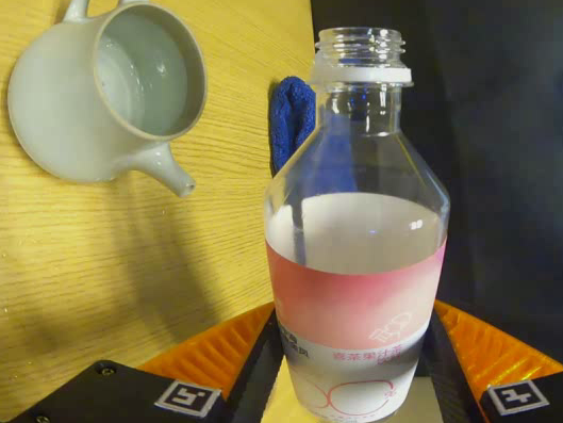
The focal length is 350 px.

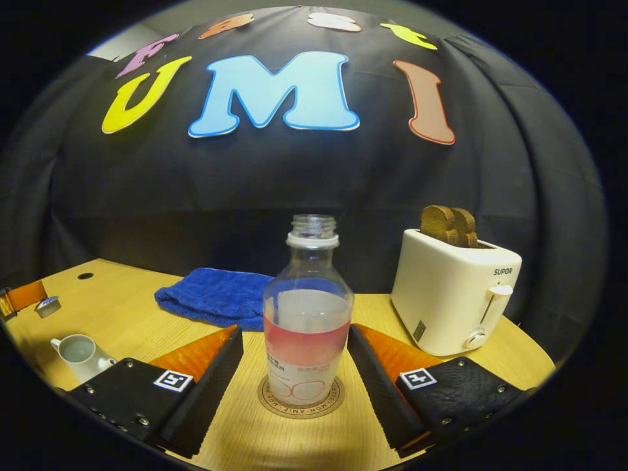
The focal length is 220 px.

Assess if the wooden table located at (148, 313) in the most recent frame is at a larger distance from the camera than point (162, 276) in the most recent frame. No.
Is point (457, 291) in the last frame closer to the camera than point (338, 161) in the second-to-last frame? No.
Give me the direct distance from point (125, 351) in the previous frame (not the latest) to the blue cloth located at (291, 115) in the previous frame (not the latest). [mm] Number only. 288
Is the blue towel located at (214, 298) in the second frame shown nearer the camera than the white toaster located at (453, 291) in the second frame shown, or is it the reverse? white toaster
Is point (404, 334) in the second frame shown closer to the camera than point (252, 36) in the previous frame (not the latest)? Yes.
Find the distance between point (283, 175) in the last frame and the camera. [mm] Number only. 373
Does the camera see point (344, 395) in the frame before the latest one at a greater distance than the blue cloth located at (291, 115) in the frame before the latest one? No.
